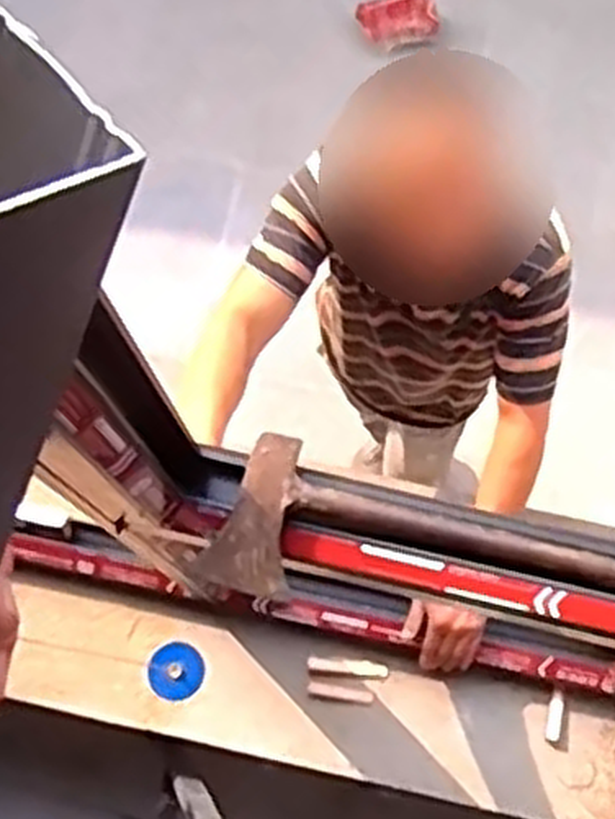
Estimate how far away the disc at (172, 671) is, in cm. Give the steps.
Endpoints: (176, 640), (176, 702)
True size ≈ 4.8 cm
Size in the image = 702 − 640 = 62 px
Focal length ≈ 1060 px
Depth = focal length × true size / size in the image = 1060 × 4.8 / 62 = 82.1 cm
